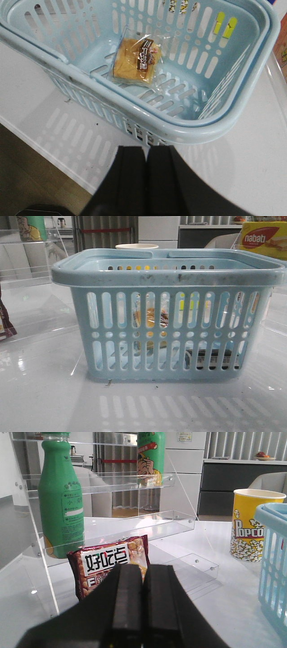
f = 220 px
[request] Find the depth of the bread at (x=135, y=60). Roughly is fine.
[reply] Roughly 39 centimeters
[request] Find the depth of the surface at (x=92, y=178). Roughly is fine.
[reply] Roughly 35 centimeters
[request] Find the depth of the surface at (x=61, y=148). Roughly is fine.
[reply] Roughly 37 centimeters
[request] Find the depth of the surface at (x=45, y=196). Roughly is fine.
[reply] Roughly 108 centimeters
[request] Find the depth of the surface at (x=142, y=91). Roughly is fine.
[reply] Roughly 42 centimeters
[request] Find the depth of the surface at (x=273, y=203). Roughly is fine.
[reply] Roughly 34 centimeters
[request] How much farther away does the surface at (x=204, y=51) sit than the surface at (x=225, y=9)? Roughly is fine.
[reply] Roughly 7 centimeters
[request] Please determine how far apart the bread at (x=135, y=60) and the surface at (x=204, y=51) are. Roughly is fine.
[reply] Roughly 12 centimeters
